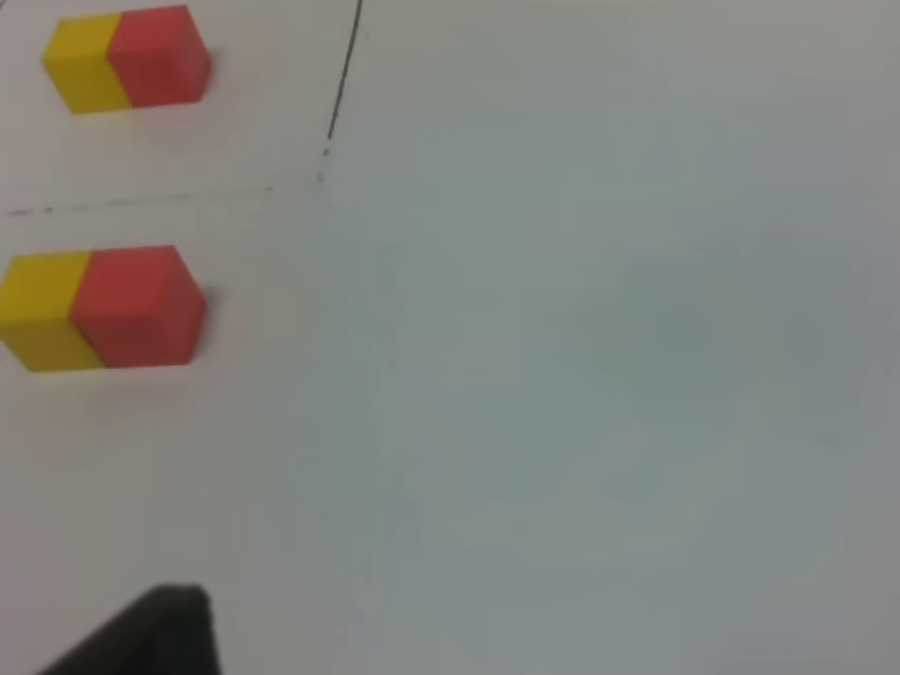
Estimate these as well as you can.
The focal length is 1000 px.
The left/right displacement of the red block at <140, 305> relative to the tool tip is 16.2 centimeters to the left.
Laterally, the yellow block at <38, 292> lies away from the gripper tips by 21.4 centimeters to the left.
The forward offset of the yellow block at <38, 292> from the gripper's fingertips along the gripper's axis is 34.1 centimeters.
